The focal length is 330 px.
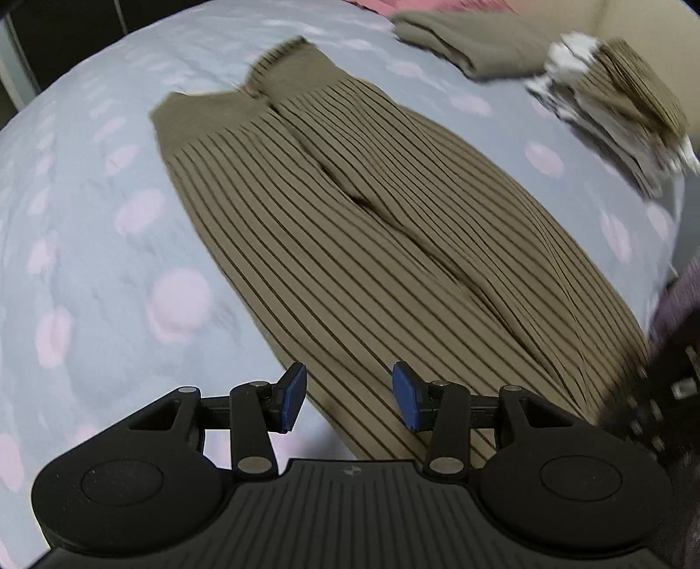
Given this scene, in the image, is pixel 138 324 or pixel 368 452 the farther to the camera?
pixel 138 324

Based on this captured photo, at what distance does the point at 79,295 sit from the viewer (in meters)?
0.263

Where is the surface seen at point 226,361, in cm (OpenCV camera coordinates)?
(-10.6, 5.8, 24.7)

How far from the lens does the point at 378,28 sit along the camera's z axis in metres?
0.585

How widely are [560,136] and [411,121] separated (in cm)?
27.2

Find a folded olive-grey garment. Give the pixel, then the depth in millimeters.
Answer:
(473,48), 440 millimeters

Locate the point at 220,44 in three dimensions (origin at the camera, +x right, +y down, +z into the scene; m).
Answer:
(-0.318, -0.572, 0.550)

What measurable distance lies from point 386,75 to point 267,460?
564mm

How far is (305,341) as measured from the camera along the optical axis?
0.828 ft

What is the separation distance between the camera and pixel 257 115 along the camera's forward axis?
0.370 meters

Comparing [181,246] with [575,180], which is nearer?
[181,246]

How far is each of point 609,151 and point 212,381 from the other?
67.2cm

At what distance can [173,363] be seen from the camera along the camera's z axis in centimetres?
24.2

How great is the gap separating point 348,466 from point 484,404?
0.173 feet

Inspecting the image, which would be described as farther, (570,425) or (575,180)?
(575,180)

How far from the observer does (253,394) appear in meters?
0.092

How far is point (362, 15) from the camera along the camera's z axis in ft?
2.098

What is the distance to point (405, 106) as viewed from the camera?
390 millimetres
